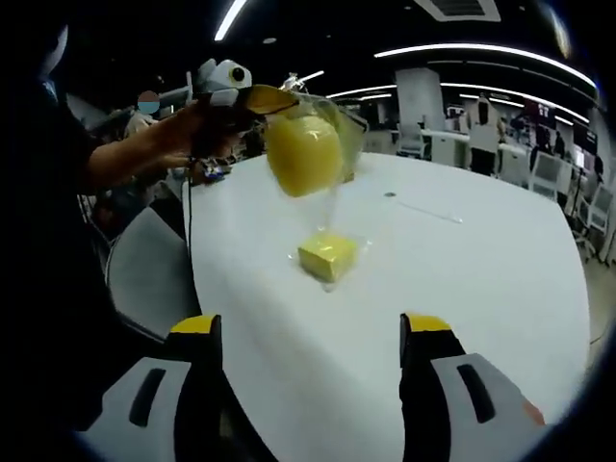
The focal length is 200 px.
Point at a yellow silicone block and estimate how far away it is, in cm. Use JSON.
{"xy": [329, 256], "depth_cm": 32.9}
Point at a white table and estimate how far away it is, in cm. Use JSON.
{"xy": [481, 279], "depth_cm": 25.4}
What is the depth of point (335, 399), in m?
0.163
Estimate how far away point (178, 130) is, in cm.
21.3
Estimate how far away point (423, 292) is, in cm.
27.4
